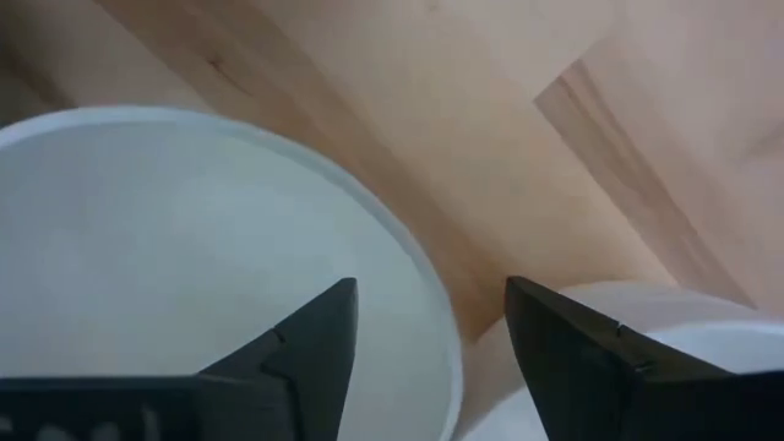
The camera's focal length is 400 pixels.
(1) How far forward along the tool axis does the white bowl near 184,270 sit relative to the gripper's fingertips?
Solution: About 53 millimetres.
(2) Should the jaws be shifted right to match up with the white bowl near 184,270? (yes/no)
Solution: No.
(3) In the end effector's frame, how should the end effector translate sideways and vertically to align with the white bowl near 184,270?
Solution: Left by 98 millimetres; down by 21 millimetres.
